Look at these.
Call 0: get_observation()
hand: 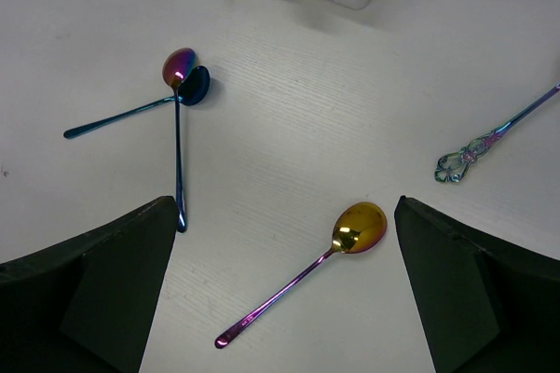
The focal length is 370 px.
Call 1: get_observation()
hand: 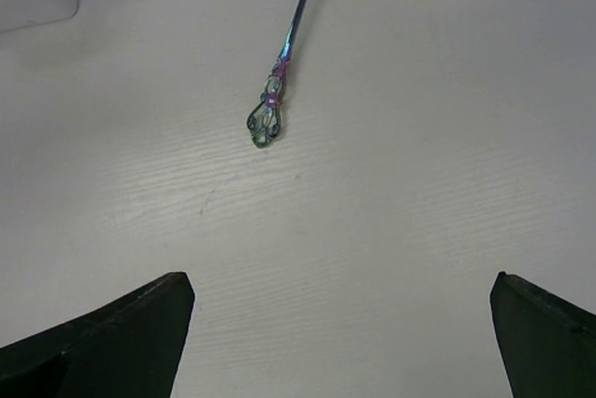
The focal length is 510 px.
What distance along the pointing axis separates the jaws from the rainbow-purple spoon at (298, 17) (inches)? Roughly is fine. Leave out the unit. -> 10
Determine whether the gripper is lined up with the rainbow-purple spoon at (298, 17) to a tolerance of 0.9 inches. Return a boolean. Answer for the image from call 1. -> False
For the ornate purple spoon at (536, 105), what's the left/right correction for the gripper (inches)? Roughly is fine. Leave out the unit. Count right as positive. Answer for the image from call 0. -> 8
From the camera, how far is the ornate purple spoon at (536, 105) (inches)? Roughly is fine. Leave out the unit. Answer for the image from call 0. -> 12
